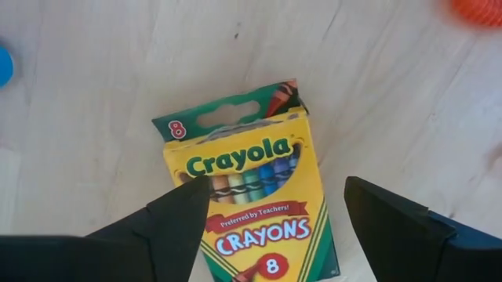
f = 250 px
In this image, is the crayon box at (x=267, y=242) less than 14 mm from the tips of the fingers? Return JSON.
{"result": false}

